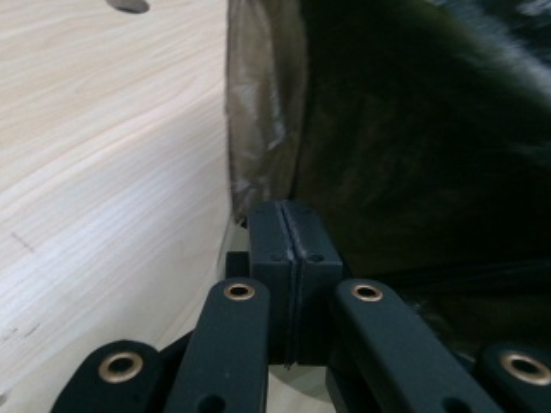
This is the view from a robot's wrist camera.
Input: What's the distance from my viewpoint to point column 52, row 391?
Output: 17.5cm
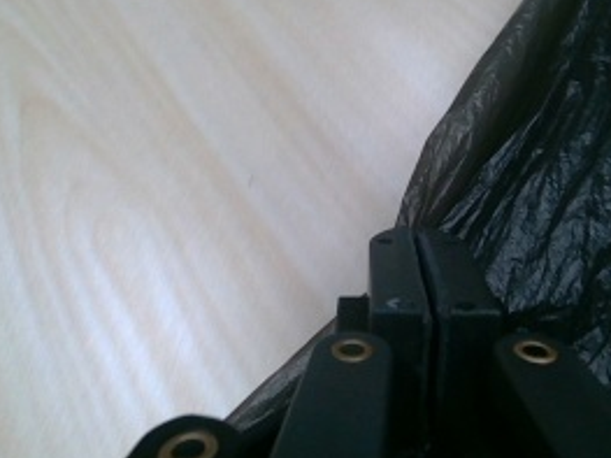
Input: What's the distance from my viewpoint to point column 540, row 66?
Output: 14.3cm
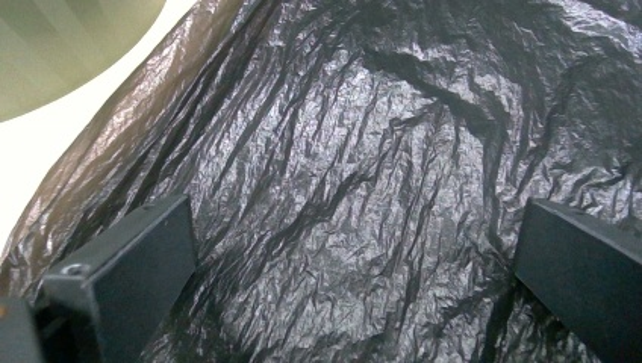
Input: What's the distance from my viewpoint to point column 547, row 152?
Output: 11.4cm
